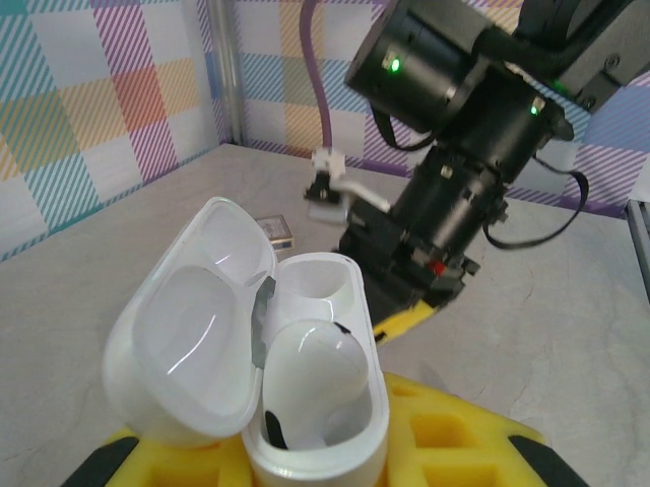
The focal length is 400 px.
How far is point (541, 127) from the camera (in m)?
0.23
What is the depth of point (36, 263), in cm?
48.8
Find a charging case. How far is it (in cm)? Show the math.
Pixel: (190, 339)
Endpoints: (135, 294), (388, 416)
Apparent size = √((388 - 135)² + (416 - 294)²) = 281 px
Real size ≈ 3.9 cm
Distance from the camera = focal length · real size / apparent size = 400 · 3.9 / 281 = 5.6 cm
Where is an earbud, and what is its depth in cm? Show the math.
Pixel: (317, 364)
Endpoints: (263, 384), (367, 384)
Apparent size = 367 - 263 = 104 px
Real size ≈ 1.5 cm
Distance from the camera = focal length · real size / apparent size = 400 · 1.5 / 104 = 5.8 cm
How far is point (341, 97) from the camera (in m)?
0.74
